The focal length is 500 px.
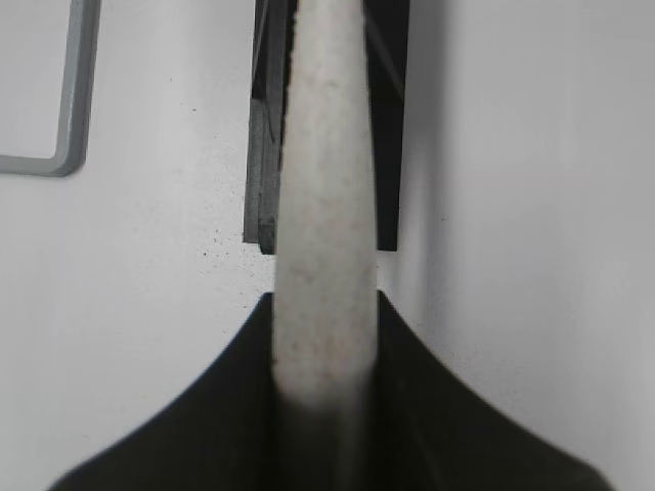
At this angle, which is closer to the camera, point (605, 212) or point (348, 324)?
point (348, 324)

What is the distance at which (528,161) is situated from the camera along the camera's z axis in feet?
0.833

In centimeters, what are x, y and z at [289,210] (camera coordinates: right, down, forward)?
(-0.7, -0.3, 8.9)

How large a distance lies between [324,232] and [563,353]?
21.2 cm

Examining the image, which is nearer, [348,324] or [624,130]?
[348,324]

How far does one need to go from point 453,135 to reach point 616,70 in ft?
0.284

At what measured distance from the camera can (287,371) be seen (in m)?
0.088

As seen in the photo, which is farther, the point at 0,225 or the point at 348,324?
the point at 0,225

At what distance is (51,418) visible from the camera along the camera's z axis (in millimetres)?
260

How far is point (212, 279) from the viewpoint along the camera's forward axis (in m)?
0.259

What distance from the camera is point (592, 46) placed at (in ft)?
0.834

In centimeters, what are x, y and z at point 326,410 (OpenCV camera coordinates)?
(0.0, 3.1, 8.6)

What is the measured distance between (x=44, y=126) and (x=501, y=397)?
269mm

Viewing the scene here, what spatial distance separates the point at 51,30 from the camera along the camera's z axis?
260 mm

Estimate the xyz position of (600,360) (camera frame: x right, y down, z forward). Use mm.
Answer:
(134, 66, 250)

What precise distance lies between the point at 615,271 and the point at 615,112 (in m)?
0.080

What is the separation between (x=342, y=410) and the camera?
0.086 metres

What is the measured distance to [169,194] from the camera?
0.856 feet

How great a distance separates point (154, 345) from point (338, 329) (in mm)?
201

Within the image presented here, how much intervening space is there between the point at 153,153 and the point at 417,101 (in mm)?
139

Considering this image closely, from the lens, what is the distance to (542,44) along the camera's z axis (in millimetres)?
255
